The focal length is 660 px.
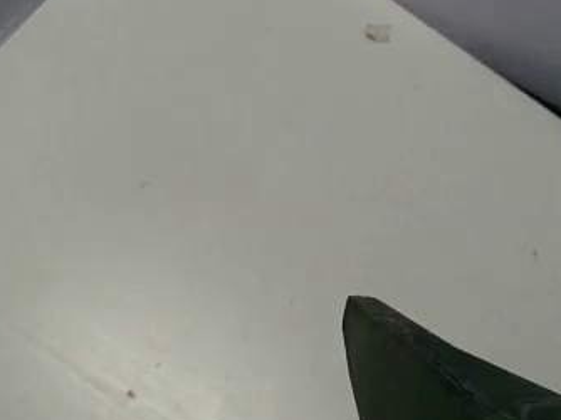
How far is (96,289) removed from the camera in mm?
489

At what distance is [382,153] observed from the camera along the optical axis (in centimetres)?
64.1

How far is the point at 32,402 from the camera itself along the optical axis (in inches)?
17.35

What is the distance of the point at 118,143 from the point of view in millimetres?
542

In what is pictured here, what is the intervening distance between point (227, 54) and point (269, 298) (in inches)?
9.19

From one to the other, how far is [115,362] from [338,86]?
34.1 cm

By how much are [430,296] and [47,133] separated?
35.8cm

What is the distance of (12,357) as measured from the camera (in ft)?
1.47

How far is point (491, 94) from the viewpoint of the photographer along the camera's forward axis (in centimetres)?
72.5

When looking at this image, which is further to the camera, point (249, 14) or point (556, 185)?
point (556, 185)

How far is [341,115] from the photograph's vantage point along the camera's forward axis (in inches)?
25.25

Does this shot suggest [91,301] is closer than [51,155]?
Yes

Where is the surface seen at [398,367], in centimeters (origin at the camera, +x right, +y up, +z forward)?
(2.1, -2.8, 11.9)

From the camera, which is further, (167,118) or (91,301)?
(167,118)

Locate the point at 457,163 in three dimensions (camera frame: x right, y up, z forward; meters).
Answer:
(0.169, 0.044, 0.671)

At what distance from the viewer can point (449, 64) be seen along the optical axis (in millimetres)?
721

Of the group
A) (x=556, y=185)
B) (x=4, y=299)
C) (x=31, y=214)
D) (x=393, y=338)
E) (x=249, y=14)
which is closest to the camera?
(x=393, y=338)

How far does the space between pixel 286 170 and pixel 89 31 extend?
0.21 meters

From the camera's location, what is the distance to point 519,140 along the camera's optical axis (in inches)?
28.17

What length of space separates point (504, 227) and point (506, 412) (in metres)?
0.60

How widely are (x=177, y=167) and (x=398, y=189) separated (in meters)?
0.21

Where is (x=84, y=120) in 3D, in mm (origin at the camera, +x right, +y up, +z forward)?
(-164, 75, 539)

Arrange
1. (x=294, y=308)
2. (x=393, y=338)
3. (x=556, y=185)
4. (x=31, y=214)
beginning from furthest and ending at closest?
(x=556, y=185), (x=294, y=308), (x=31, y=214), (x=393, y=338)
